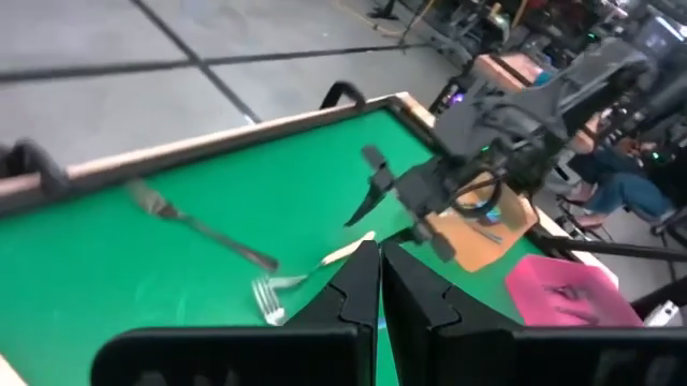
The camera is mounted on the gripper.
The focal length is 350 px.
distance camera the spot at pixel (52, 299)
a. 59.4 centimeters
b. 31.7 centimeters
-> b.
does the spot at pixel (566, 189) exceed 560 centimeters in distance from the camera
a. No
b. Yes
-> a.
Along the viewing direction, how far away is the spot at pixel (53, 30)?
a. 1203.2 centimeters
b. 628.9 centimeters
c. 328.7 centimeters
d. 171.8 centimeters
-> d.
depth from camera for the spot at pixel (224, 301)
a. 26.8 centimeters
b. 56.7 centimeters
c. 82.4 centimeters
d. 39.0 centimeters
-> d.
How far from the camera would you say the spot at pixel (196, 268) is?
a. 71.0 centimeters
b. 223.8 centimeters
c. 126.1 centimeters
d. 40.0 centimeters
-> d.
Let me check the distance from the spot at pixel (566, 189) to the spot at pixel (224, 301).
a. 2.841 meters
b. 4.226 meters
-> a.
